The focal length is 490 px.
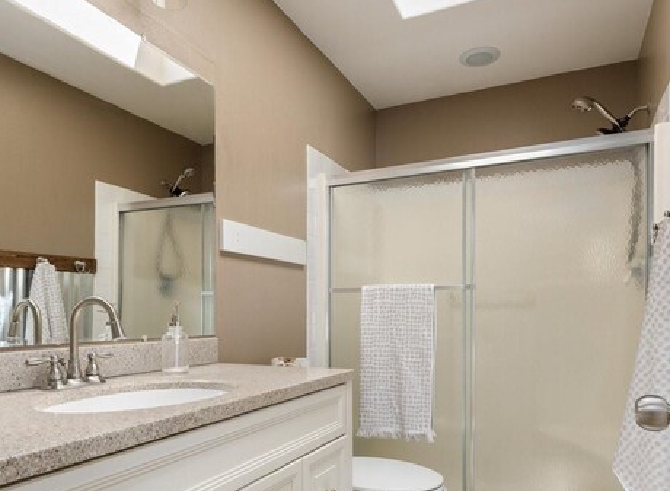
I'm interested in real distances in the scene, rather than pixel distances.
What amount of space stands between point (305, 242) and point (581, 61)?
1.81m

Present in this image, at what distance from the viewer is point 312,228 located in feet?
8.18

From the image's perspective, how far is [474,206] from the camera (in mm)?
2235

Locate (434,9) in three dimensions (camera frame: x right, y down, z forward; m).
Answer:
(0.46, -1.07, 2.30)

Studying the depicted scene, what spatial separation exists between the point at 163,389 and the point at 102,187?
61cm

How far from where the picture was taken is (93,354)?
1.34 metres

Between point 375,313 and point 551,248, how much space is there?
840 mm

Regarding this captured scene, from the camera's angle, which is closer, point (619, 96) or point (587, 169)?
point (587, 169)

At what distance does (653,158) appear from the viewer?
6.10 feet

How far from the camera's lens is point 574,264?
2.01 meters

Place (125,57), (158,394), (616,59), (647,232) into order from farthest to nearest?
(616,59)
(647,232)
(125,57)
(158,394)

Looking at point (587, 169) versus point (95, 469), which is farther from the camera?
point (587, 169)

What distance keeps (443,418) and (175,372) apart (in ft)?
4.24

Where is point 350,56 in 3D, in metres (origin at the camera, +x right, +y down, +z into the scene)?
(0.09, -1.00, 2.70)

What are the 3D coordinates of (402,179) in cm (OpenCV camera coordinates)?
(34, -32, 243)

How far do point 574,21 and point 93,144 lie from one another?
2149mm

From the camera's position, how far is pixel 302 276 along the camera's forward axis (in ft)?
7.84

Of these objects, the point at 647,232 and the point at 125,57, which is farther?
the point at 647,232

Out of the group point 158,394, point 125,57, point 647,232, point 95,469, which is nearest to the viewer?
point 95,469

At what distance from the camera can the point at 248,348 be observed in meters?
1.94

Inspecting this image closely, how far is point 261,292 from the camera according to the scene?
6.77ft

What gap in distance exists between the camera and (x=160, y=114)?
170 cm

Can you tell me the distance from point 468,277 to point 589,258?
51 cm
